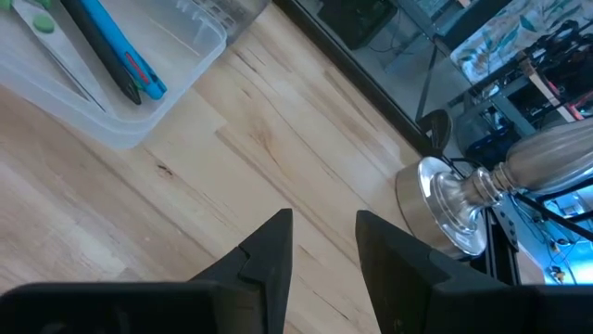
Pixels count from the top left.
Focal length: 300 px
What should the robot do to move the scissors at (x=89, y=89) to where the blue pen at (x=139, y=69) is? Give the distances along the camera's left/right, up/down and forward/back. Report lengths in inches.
0.9 right, 0.7 up, 0.6 forward
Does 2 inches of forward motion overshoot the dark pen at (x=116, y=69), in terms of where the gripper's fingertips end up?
no
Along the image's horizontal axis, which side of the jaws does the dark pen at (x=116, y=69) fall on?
left
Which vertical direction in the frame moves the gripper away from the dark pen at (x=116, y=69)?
down
